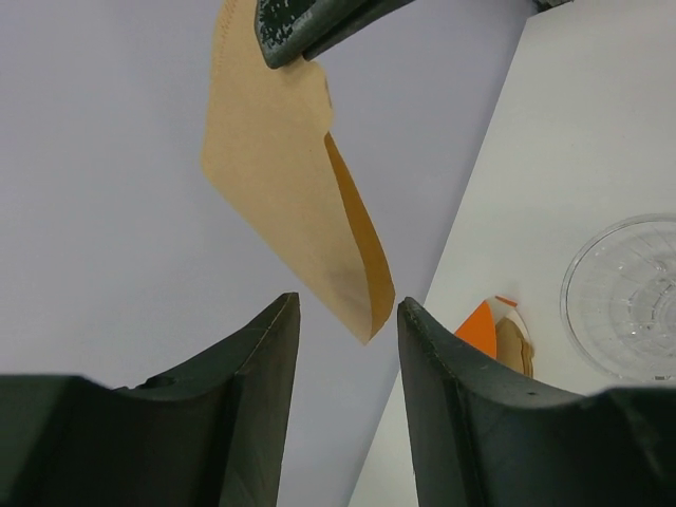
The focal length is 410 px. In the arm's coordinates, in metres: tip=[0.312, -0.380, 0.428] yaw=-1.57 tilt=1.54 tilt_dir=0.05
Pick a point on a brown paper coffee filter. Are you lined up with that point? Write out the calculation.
Brown paper coffee filter: pixel (270, 157)
Going straight down, the gripper lands at: (353, 309)
Error right in the image ≈ 0.022 m (as if seen from straight overhead; perspective puts the point's pixel left of the landing spot)
Error up in the image ≈ 0.032 m
Image right, in the arm's axes = (cos(yaw), sin(yaw)) = (cos(-1.57), sin(-1.57)) = (0.001, -1.000)
Image up, in the arm's axes = (-sin(yaw), cos(yaw)) = (1.000, 0.001)
Move = error right × image right + error up × image up = 0.022 × (0.001, -1.000) + 0.032 × (1.000, 0.001) = (0.032, -0.022) m
Goal = tip + move = (0.312, -0.380) + (0.032, -0.022) = (0.344, -0.402) m
Length of the move = √(0.032² + (-0.022)²) = 0.039 m
Lined up (within 0.02 m)? 0.039 ≥ 0.02, so no
